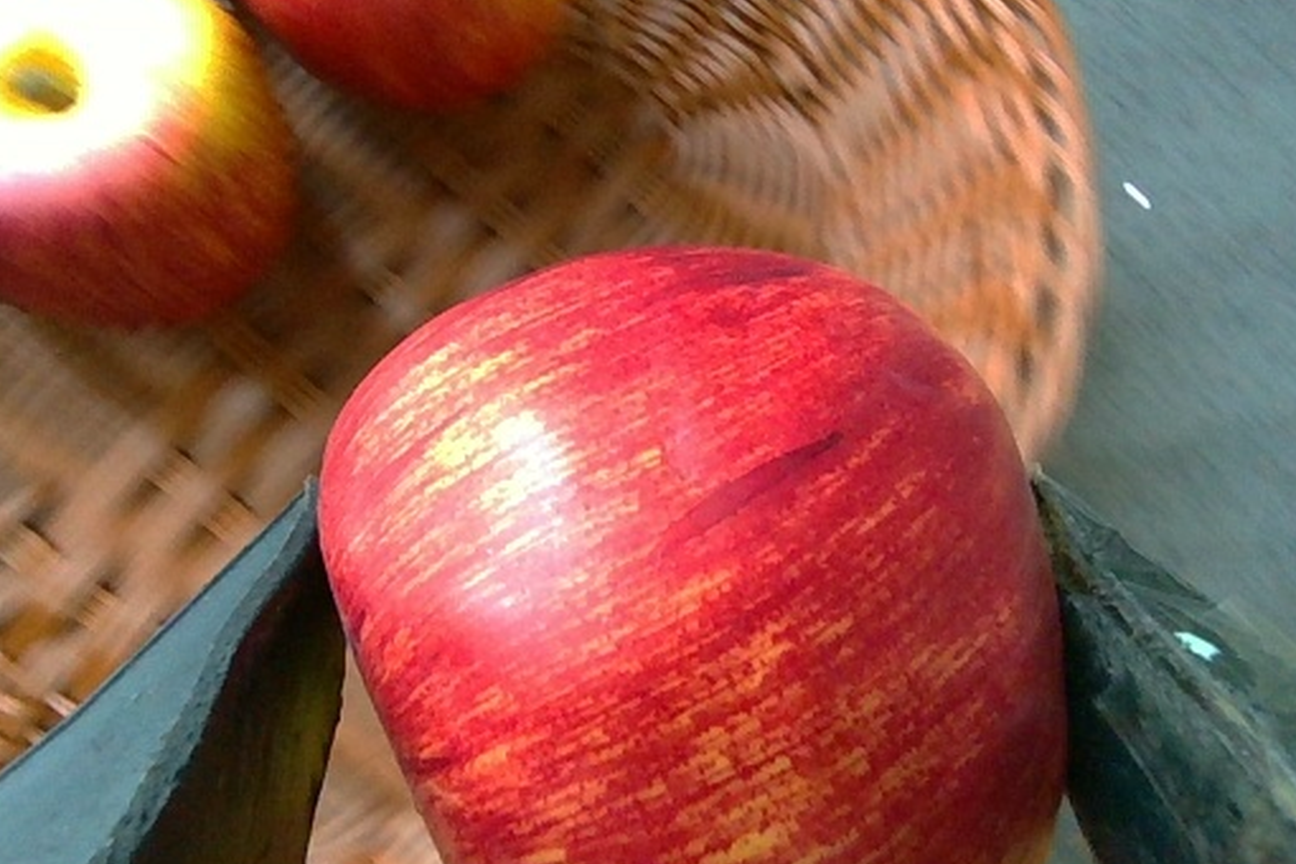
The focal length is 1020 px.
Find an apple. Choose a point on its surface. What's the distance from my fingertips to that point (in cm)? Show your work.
Where the fingertips would meet: pixel (674, 513), depth ~ 10.2 cm
Apple: pixel (684, 552), depth ~ 6.8 cm
Ahead = object depth - fingertip depth = 6.8 - 10.2 = -3.4 cm
Right of the fingertips ~ -0.2 cm
Down from the fingertips ~ -0.5 cm
Distance = sqrt(ahead**2 + right**2 + down**2) = sqrt((-3.4)**2 + (-0.2)**2 + (-0.5)**2) = 3.4 cm
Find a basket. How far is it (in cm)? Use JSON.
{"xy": [809, 59], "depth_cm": 21.9}
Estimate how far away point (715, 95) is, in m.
0.232
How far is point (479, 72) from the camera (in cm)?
20.6
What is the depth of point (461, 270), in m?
0.222
